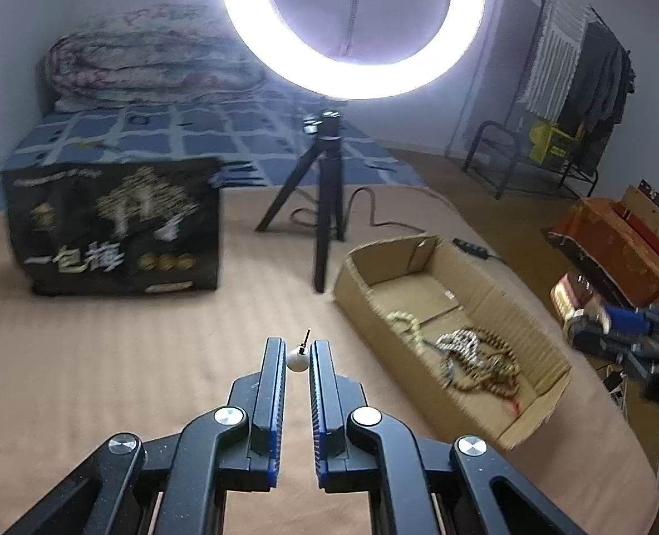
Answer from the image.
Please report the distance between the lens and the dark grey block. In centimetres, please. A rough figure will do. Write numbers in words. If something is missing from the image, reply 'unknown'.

unknown

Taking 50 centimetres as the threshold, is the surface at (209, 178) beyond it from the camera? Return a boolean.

False

